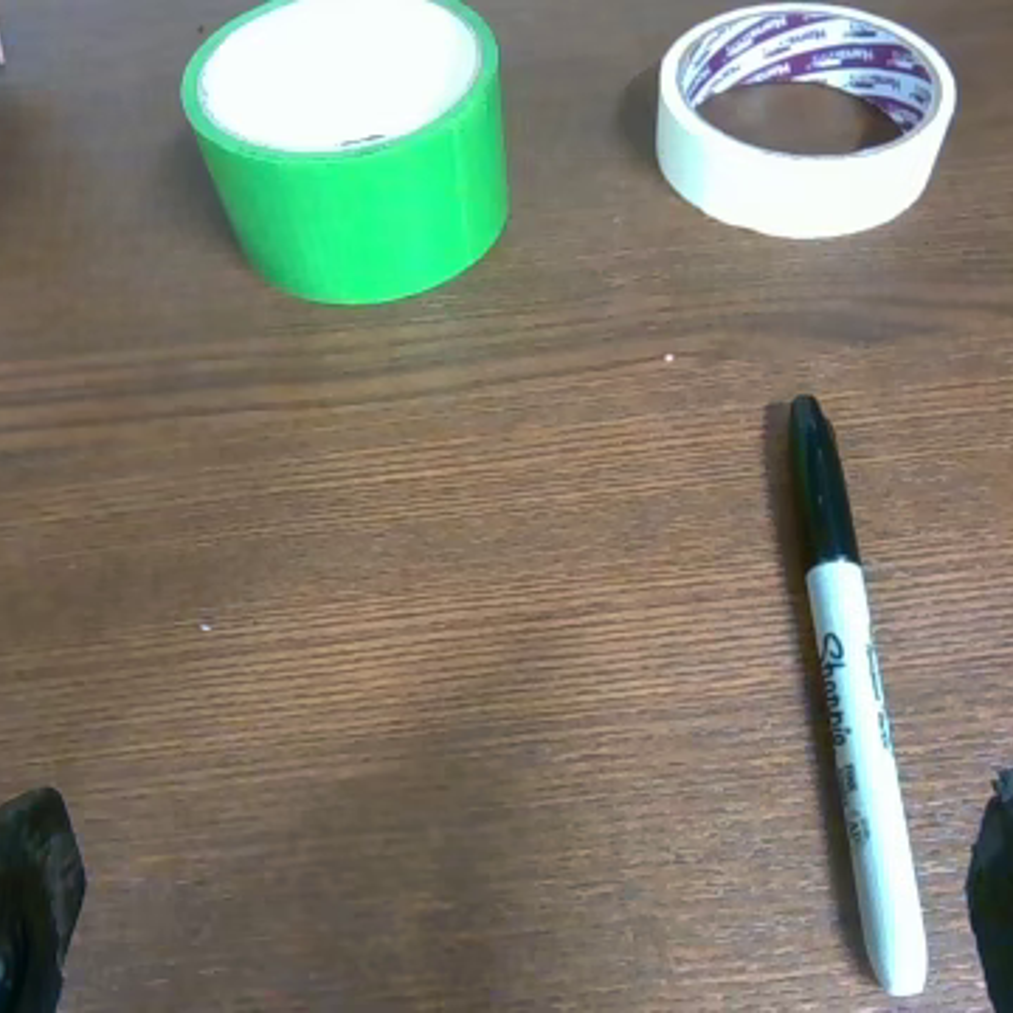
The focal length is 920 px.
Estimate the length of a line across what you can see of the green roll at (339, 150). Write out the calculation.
True size ≈ 8.3 cm
Endpoints: (207, 160), (502, 139)
Apparent size = √((502 − 207)² + (160 − 139)²) = 296 px
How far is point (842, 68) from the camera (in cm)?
31.6
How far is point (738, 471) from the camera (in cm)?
23.6
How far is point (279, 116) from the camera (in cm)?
28.4
